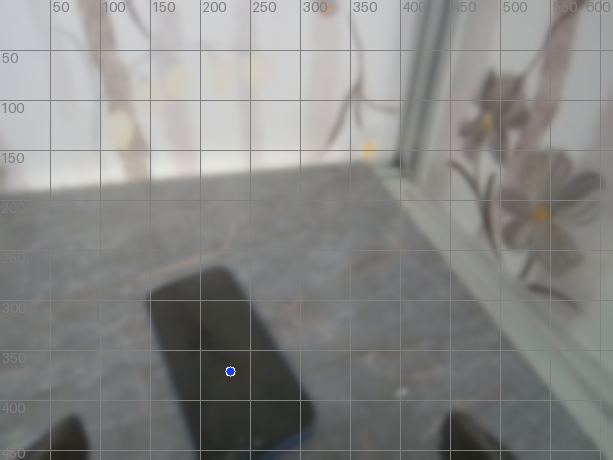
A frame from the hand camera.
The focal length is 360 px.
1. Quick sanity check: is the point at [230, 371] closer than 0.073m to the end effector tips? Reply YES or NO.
NO
